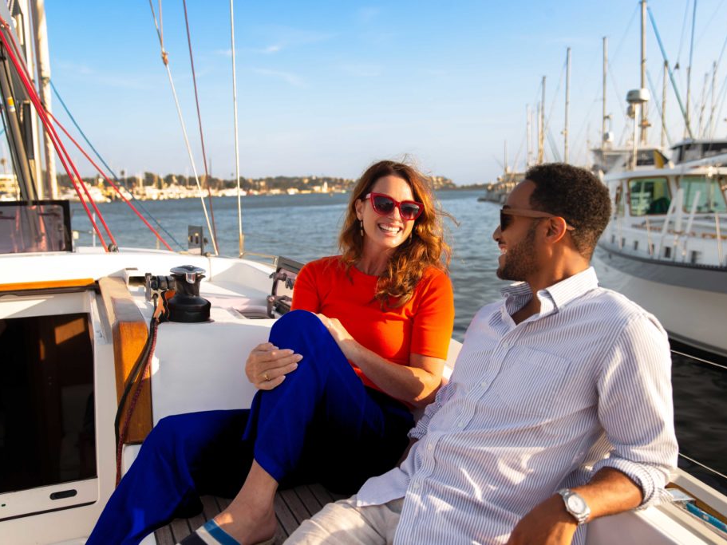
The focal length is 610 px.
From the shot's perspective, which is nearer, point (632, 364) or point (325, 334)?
point (632, 364)

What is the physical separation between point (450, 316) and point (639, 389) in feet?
2.95

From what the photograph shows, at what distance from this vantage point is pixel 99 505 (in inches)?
101

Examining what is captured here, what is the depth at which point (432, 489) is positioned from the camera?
4.44ft

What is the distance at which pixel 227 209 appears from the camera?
66.3 meters

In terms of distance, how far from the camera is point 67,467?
10.9 ft

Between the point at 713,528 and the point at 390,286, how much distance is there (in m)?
1.09

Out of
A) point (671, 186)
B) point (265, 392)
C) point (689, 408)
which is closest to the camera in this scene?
point (265, 392)

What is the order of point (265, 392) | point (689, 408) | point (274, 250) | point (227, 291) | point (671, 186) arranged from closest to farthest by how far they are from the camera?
point (265, 392) < point (227, 291) < point (689, 408) < point (671, 186) < point (274, 250)

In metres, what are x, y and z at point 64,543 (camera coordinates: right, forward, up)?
(-1.25, 2.53, -1.13)

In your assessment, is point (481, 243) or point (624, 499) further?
point (481, 243)

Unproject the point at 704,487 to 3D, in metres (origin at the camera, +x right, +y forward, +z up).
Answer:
(0.79, 1.43, -0.50)

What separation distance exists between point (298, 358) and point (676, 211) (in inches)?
382

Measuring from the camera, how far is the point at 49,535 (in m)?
2.54

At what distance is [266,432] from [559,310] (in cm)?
80

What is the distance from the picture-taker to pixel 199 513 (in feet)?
6.04

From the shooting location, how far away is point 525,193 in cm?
144

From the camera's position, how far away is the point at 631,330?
1.19m

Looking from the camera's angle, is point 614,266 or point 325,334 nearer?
point 325,334

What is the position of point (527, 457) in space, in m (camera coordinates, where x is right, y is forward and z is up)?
(0.34, 1.29, -0.39)

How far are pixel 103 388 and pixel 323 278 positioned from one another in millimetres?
984

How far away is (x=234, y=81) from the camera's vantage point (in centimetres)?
400

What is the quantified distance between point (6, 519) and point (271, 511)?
1599 mm
